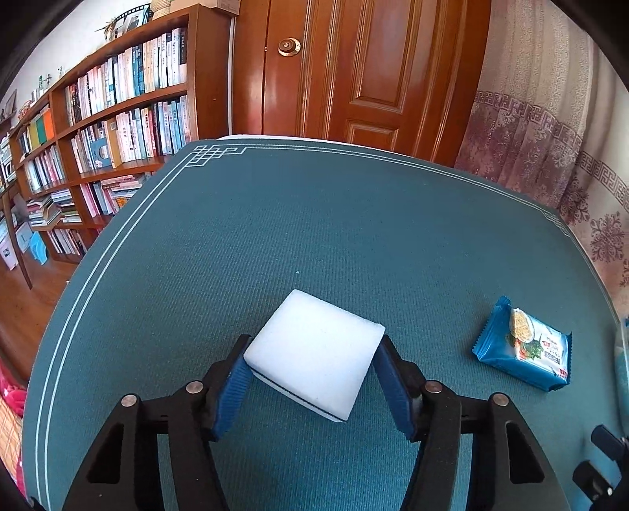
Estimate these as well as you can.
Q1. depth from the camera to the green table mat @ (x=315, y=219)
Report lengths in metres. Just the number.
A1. 0.202

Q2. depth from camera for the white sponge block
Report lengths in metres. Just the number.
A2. 0.100

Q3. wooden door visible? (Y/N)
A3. Y

